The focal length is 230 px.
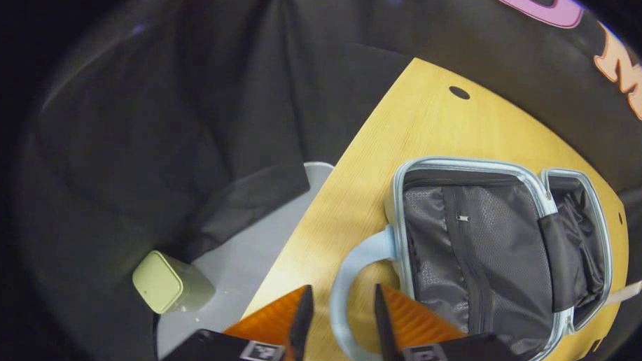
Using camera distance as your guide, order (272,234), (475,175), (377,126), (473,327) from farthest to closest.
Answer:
(272,234)
(377,126)
(475,175)
(473,327)

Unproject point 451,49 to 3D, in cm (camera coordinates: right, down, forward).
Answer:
(30.8, -39.3, 40.4)

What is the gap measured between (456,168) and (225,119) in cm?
60.7

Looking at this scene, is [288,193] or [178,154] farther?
[288,193]

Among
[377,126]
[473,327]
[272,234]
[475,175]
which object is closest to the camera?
[473,327]

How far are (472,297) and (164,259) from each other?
80.4 cm

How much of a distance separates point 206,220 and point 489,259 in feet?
2.75

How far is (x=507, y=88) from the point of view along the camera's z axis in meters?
0.39

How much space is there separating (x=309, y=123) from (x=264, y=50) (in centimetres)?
39.8

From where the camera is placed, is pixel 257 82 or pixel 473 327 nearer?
pixel 473 327

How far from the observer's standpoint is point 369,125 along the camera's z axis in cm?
29.6

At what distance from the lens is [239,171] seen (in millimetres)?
767

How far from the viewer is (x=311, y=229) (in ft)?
0.65

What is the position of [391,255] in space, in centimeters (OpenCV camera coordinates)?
(5.7, 6.9, 16.8)

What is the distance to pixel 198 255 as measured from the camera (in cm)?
78.5

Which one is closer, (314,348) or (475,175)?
(314,348)

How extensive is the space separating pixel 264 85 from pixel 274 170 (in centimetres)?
39.1

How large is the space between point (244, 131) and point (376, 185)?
1.864 ft

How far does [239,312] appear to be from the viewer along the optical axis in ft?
2.21

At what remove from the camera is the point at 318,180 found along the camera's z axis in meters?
1.00

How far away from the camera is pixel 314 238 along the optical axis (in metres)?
0.19

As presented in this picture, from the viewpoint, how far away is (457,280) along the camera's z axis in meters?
0.16

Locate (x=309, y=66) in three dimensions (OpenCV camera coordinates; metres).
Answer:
(-0.046, -0.402, 0.616)
